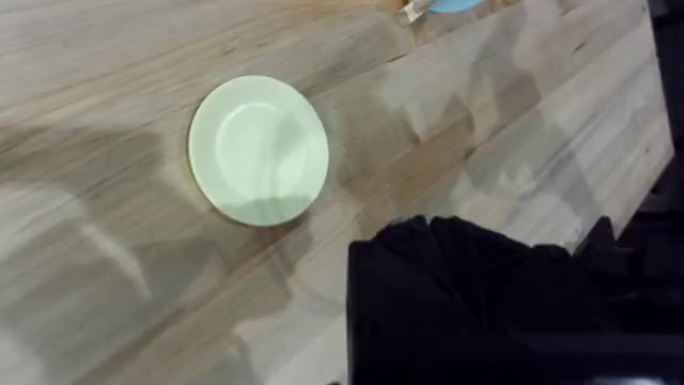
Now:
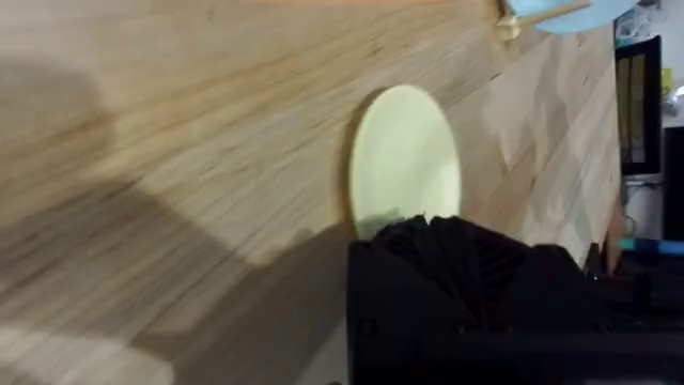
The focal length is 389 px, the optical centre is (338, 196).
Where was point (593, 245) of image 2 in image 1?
[603, 219]
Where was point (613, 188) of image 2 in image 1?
[655, 160]
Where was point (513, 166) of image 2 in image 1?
[430, 137]
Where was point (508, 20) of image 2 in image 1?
[405, 7]
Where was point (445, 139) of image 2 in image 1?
[308, 115]
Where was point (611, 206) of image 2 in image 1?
[650, 180]
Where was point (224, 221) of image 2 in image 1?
[79, 171]
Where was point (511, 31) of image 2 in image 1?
[407, 16]
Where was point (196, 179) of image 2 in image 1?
[56, 145]
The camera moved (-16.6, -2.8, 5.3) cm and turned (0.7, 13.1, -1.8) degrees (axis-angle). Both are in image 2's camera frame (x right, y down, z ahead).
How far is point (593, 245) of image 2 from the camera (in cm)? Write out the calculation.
Same point in image 1: (603, 219)
Lens distortion: small
Corrected for the turn = (603, 219) rotated by (-0.7, -13.1, 1.8) degrees = (488, 227)
Shift in x = 488 − 593 = -105 px
Pixels from centre = 488 − 338 = 150 px
Depth = (focal length × move right − pixels from centre × move ahead) ÷ shift = (389 × (-16.6) − 150 × 5.3) ÷ (-105) = (-6457.4 − 795) ÷ (-105) = -7252.4 ÷ (-105) = 69.1 cm
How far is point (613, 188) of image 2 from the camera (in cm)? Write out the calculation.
Same point in image 1: (655, 160)
Lens distortion: small
Corrected for the turn = (655, 160) rotated by (-0.7, -13.1, 1.8) degrees = (529, 177)
Shift in x = 529 − 613 = -84 px
Pixels from centre = 529 − 338 = 191 px
Depth = (focal length × move right − pixels from centre × move ahead) ÷ shift = (389 × (-16.6) − 191 × 5.3) ÷ (-84) = (-6457.4 − 1012.3) ÷ (-84) = -7469.7 ÷ (-84) = 88.9 cm
